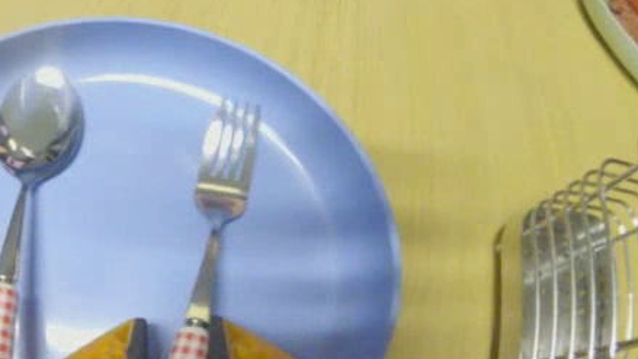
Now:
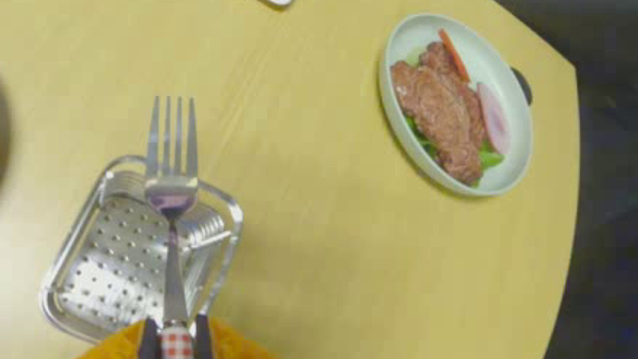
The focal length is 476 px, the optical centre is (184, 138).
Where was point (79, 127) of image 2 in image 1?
[424, 140]
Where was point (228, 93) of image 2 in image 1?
[524, 69]
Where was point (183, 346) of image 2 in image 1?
on the gripper
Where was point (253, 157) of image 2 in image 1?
[579, 132]
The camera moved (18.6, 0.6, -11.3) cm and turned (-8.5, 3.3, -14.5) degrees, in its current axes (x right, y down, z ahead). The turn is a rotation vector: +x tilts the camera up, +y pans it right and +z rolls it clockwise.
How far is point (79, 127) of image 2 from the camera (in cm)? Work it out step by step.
Match in image 1: (424, 140)
Lens distortion: too large to triangulate
Depth by eye ≈ 34.2 cm
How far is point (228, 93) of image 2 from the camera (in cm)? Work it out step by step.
Match in image 1: (524, 69)
Lens distortion: too large to triangulate
Depth by eye ≈ 37.5 cm
